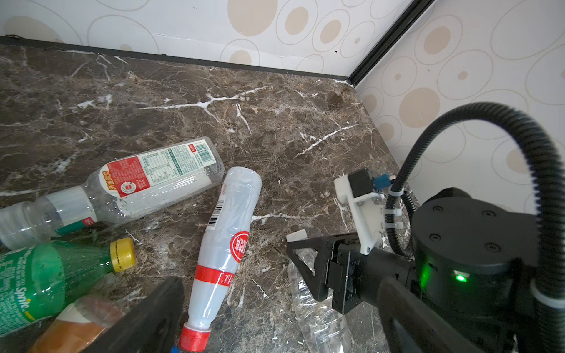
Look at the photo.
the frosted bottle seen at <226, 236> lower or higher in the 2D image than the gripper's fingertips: higher
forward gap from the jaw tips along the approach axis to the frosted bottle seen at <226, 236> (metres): 0.123
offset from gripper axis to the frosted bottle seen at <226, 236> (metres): 0.065 left; 0.083 down
